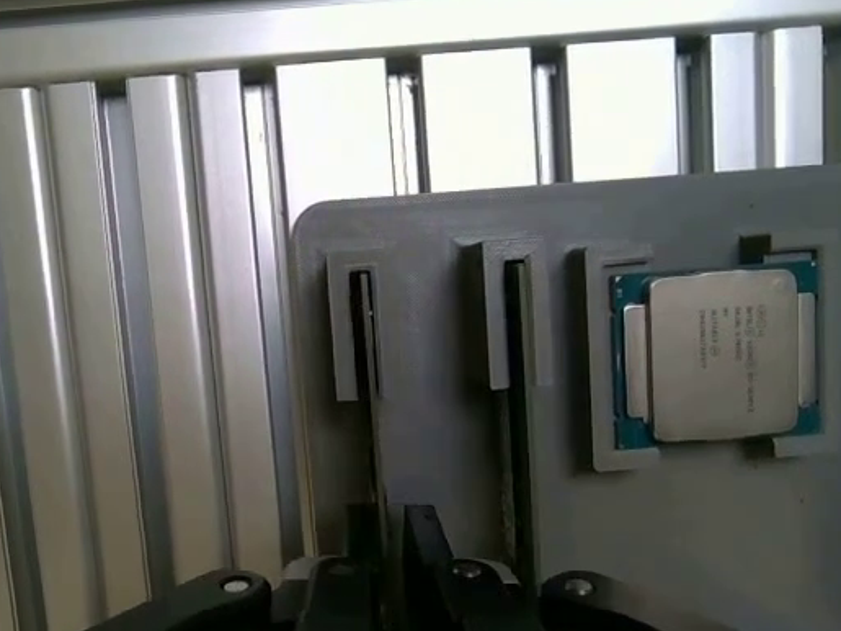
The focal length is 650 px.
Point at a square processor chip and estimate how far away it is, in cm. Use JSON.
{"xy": [712, 347], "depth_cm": 16.0}
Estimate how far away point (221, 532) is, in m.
0.187
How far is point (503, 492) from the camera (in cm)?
17.3
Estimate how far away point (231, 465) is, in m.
0.185
